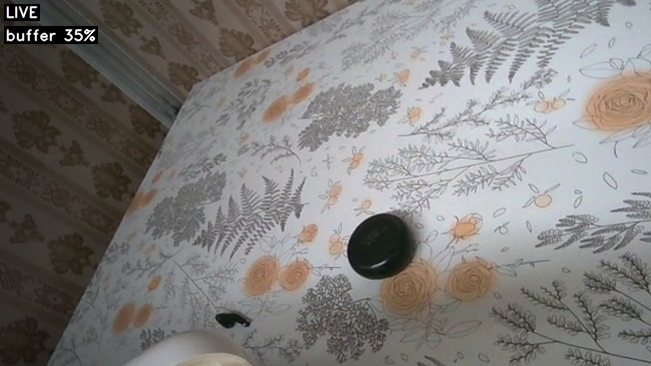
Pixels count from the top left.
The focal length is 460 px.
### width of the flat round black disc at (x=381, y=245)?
4.8 centimetres

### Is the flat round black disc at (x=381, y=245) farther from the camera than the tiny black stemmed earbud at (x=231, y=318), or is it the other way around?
the tiny black stemmed earbud

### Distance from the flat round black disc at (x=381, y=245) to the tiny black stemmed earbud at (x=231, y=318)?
15.4 centimetres

